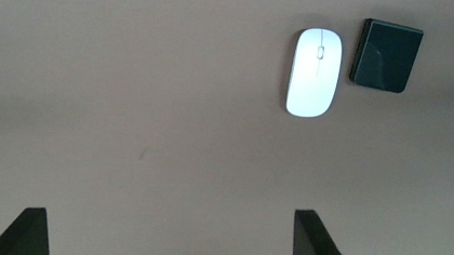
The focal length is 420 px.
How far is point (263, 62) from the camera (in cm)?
52.0
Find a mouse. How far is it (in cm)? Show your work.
Location: (319, 47)
Opposite edges: (306, 116), (323, 29)
Apparent size = sqrt((323 - 306)^2 + (116 - 29)^2) = 89 px
Physical size ≈ 11.0 cm
Depth = focal length * physical size / apparent size = 420 * 11.0 / 89 = 51.9 cm
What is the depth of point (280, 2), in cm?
50.3
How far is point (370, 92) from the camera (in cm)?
54.3
